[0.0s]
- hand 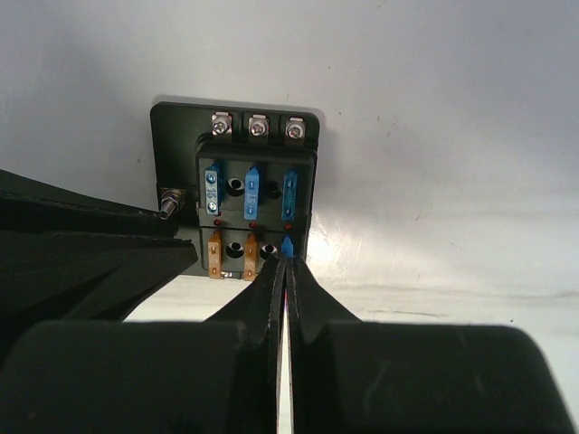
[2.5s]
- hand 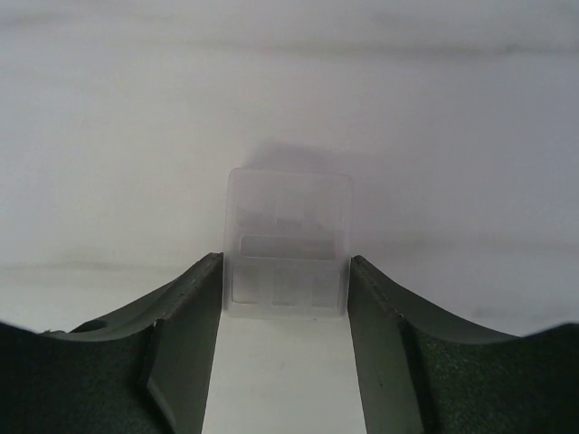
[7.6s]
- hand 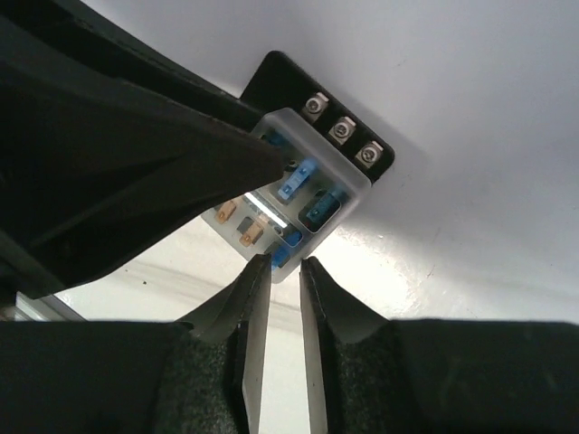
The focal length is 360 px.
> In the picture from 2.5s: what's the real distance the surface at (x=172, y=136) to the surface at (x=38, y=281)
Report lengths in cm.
8.9 centimeters
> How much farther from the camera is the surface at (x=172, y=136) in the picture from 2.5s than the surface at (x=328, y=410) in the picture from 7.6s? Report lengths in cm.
8.9 centimeters
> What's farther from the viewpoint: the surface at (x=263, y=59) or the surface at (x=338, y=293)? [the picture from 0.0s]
the surface at (x=338, y=293)
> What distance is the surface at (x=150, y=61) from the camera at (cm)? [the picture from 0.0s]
13.8 centimeters
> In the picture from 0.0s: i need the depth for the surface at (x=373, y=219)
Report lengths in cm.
17.0 centimeters
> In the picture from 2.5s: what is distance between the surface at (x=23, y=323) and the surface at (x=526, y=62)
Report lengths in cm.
25.5 centimeters
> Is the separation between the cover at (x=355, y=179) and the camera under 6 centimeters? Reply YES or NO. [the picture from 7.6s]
NO
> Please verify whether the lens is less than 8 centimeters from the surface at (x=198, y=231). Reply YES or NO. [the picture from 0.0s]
NO
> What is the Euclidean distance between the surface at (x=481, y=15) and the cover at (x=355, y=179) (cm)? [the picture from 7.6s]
7.3 centimeters
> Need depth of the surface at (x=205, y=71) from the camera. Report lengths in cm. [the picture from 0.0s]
14.0 centimeters
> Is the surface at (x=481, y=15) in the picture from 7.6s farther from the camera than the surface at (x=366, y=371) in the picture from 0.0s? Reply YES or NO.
YES
